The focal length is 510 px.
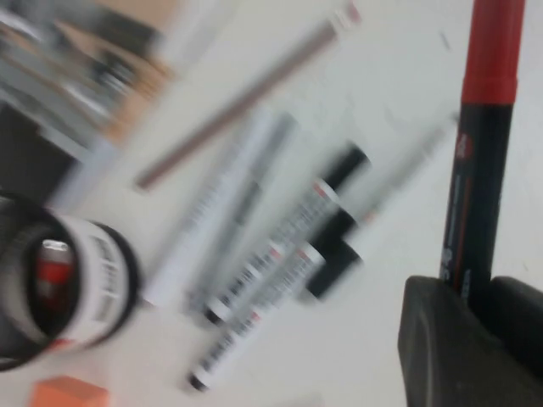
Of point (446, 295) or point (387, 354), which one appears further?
point (387, 354)

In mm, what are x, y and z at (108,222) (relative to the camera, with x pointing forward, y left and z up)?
(350, 107, -9)

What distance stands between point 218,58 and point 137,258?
0.478ft

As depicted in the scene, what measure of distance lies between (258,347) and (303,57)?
0.192 metres

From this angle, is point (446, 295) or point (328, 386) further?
point (328, 386)

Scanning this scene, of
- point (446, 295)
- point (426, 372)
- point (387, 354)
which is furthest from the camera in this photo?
point (387, 354)

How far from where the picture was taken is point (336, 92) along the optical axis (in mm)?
337

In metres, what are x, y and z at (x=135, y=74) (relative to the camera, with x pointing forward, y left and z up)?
(0.358, 0.091, 0.094)

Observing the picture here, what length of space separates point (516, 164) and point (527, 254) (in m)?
0.055

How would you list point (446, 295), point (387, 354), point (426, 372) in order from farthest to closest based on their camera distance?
point (387, 354) > point (446, 295) > point (426, 372)

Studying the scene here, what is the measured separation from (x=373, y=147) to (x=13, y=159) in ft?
0.812

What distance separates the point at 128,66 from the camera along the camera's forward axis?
1.177ft

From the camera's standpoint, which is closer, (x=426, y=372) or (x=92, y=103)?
(x=426, y=372)

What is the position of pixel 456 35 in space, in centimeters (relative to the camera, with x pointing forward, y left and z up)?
(33.6, -12.3, 11.3)

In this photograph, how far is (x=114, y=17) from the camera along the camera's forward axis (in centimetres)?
36.7

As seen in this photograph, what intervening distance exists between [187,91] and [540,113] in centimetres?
22.5

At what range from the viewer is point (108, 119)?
355 millimetres

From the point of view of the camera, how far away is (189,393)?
0.312 metres

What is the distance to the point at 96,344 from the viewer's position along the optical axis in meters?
0.332

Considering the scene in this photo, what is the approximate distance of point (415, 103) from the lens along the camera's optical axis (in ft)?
1.088

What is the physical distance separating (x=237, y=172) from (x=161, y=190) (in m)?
0.052

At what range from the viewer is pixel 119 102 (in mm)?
356

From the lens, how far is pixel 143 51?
360 mm
